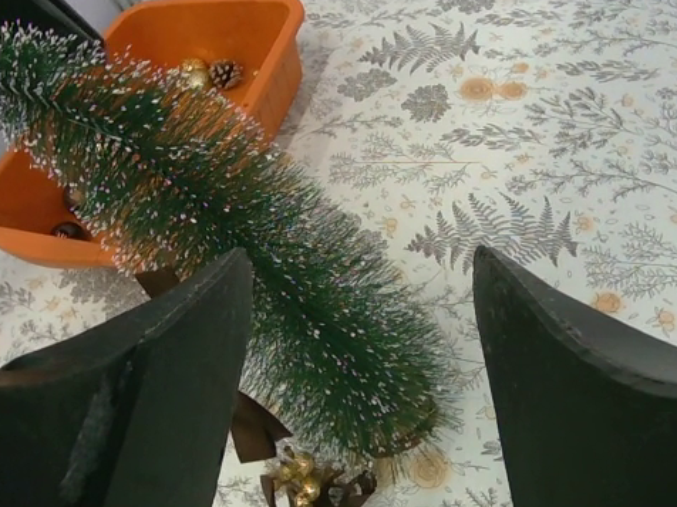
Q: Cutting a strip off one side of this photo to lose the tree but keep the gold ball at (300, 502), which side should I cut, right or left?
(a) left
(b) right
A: (a)
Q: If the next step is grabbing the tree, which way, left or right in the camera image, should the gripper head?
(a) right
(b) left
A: (b)
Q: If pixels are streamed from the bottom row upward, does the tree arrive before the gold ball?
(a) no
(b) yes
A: (a)
